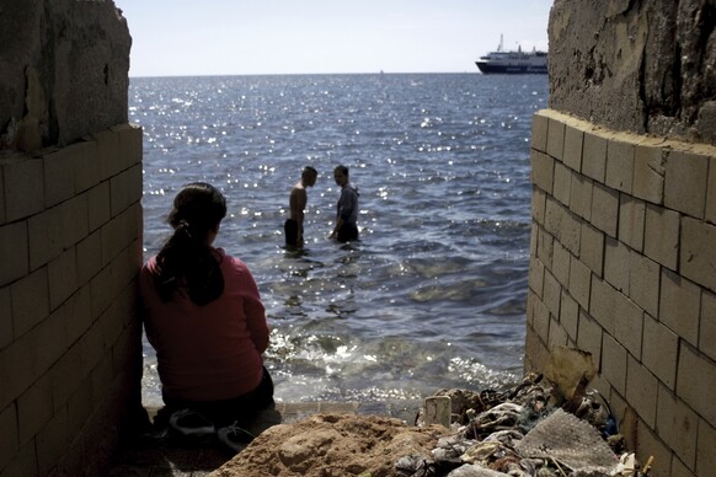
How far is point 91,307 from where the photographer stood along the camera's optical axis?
4.49 meters

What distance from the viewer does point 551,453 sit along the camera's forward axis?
13.1ft

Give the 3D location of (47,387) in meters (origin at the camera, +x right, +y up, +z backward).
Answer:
(-1.20, -0.58, -3.86)

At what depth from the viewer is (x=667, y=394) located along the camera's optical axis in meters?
3.71

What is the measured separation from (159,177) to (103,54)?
2429 cm

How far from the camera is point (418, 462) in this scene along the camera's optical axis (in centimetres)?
378

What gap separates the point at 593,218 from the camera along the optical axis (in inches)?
184

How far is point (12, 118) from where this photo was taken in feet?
11.7

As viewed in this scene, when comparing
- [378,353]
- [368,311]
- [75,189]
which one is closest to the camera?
[75,189]

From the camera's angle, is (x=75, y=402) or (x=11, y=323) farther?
(x=75, y=402)

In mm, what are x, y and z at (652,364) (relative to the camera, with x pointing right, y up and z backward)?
(1134, -485, -3851)

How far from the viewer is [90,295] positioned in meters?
4.47

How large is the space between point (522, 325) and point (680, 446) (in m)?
7.41

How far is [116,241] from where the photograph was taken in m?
4.99

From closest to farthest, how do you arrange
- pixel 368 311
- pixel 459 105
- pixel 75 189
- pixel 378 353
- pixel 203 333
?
pixel 75 189 < pixel 203 333 < pixel 378 353 < pixel 368 311 < pixel 459 105

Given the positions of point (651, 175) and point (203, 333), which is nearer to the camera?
point (651, 175)

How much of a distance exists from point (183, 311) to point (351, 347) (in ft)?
15.6

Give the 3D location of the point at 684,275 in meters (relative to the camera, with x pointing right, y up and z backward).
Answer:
(1.14, -0.13, -3.50)

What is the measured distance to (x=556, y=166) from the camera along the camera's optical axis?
5459mm

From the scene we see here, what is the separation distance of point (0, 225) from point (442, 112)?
216 ft

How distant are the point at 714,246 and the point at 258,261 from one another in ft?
41.0

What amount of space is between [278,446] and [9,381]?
125 centimetres
